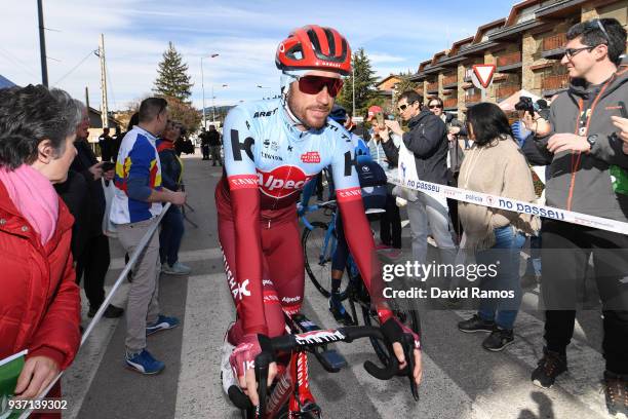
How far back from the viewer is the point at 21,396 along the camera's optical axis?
159 centimetres

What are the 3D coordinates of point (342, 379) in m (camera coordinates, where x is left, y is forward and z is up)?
(-0.23, 3.72, -1.38)

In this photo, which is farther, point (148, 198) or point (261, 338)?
point (148, 198)

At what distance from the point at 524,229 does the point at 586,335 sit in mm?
1230

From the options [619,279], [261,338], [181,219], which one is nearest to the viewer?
[261,338]

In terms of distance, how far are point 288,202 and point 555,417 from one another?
7.66ft

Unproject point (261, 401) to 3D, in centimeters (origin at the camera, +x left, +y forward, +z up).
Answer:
(17, 150, -63)

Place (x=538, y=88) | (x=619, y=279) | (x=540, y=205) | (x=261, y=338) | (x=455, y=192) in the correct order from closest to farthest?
1. (x=261, y=338)
2. (x=619, y=279)
3. (x=540, y=205)
4. (x=455, y=192)
5. (x=538, y=88)

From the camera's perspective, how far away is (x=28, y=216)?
5.72ft

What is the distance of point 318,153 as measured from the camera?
2.59 m

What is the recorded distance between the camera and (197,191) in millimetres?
16328

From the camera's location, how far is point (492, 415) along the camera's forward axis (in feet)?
10.4

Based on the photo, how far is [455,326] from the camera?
15.7 ft

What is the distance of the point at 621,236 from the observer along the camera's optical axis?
3.11 meters

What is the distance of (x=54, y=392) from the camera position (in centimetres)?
207

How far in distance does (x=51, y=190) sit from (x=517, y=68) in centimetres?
4760

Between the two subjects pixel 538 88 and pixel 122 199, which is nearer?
pixel 122 199

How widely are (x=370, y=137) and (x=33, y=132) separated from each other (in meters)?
9.97

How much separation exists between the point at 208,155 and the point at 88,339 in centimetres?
3282

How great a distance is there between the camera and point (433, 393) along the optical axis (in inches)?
137

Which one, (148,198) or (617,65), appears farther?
(148,198)

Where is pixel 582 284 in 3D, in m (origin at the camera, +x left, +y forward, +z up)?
(-2.07, 3.54, -0.58)

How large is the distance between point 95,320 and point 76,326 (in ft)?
2.84
